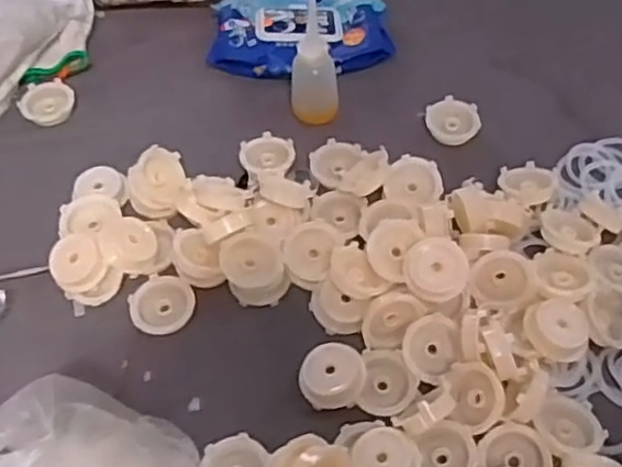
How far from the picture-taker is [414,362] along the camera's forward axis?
0.592 metres

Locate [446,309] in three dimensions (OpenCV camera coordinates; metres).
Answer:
(0.116, 0.065, 0.610)

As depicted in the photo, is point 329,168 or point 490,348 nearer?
point 490,348

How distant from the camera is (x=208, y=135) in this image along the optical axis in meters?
0.758

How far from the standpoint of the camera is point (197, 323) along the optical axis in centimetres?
63.1

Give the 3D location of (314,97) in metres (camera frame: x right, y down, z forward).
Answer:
(0.004, -0.141, 0.733)

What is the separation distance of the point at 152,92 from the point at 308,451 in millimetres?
436

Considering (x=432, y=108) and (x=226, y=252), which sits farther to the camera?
(x=432, y=108)

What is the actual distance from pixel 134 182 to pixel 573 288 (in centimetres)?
40.2

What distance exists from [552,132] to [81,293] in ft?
1.631

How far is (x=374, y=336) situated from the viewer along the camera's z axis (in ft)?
1.969

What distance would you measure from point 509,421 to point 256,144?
35.4 cm

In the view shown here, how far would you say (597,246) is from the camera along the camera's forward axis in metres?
0.634

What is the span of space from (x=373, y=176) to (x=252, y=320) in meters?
0.171

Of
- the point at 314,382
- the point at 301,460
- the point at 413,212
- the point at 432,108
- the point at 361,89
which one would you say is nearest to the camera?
the point at 301,460

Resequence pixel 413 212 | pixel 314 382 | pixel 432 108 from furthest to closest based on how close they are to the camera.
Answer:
pixel 432 108, pixel 413 212, pixel 314 382

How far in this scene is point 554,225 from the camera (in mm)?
624

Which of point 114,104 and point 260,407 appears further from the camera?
point 114,104

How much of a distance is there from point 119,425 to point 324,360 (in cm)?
16.5

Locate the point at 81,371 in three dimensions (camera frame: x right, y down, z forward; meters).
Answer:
(-0.195, 0.118, 0.628)

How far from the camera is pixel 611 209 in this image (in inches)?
25.54

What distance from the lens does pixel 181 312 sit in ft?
2.068

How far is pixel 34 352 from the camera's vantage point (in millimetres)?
636
